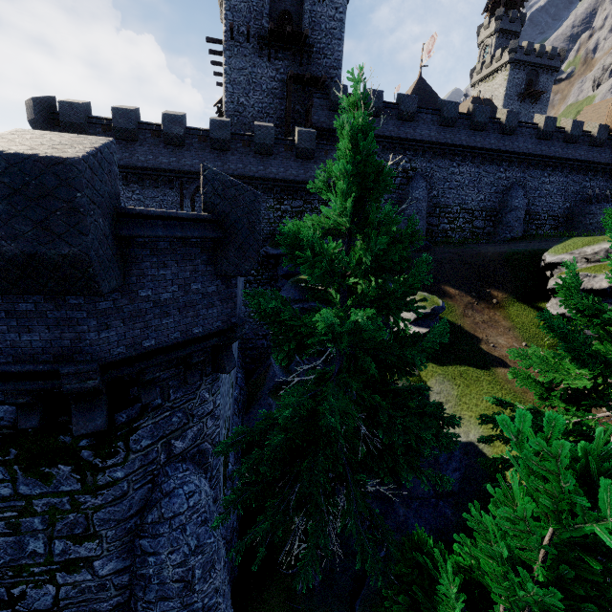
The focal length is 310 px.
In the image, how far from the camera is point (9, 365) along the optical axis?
4.75 metres

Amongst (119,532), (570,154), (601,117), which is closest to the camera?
(119,532)

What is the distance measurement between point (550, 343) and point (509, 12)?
80079 millimetres

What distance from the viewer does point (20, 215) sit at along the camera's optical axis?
12.4 feet

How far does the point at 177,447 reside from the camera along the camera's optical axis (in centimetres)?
740

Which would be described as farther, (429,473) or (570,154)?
(570,154)

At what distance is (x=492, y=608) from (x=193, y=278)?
6459 mm

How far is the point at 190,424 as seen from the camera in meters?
7.61

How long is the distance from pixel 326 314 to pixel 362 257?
2026 mm

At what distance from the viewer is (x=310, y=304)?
14922 mm

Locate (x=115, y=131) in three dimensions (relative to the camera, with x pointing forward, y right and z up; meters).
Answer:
(19.89, -12.40, 11.34)

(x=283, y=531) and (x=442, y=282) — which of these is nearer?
(x=283, y=531)

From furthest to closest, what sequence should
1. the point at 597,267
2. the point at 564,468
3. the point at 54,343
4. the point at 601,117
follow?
1. the point at 601,117
2. the point at 597,267
3. the point at 54,343
4. the point at 564,468

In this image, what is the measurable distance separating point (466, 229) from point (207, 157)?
960 inches

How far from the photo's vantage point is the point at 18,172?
12.1ft

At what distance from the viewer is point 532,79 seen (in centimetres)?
5656

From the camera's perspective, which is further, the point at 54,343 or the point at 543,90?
the point at 543,90

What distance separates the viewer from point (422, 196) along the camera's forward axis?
2697 centimetres

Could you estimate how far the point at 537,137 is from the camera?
28.2m

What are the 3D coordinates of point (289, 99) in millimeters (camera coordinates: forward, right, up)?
(24672, -1349, 16615)

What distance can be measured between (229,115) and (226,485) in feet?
88.2

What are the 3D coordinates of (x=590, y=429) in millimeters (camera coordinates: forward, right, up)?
(6332, 5887, -2562)

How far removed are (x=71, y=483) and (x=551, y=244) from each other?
29189mm
